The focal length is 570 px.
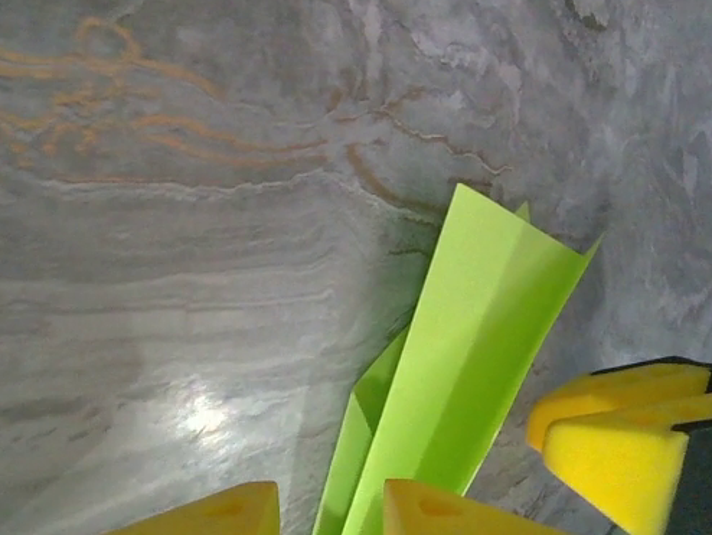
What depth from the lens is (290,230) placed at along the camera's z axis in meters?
0.118

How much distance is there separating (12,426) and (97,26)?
62 mm

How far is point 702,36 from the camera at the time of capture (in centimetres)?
28.9

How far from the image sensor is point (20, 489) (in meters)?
0.085

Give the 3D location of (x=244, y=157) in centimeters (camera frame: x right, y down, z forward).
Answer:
(-2.1, -2.1, 10.7)

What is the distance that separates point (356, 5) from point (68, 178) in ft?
0.232

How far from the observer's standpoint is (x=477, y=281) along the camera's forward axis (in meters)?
0.168

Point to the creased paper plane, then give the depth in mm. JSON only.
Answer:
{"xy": [472, 343], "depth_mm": 172}

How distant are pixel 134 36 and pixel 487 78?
0.103 meters

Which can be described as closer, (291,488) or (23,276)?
(23,276)

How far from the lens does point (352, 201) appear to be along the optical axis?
0.427 ft

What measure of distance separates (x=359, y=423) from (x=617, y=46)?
6.81 inches

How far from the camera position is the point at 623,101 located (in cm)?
23.3

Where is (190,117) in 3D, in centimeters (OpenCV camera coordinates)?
(-2.9, -2.6, 9.7)

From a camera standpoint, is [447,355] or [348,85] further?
[447,355]

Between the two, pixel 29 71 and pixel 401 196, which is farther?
pixel 401 196

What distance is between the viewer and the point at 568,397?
0.200m

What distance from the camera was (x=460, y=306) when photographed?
16.5 cm
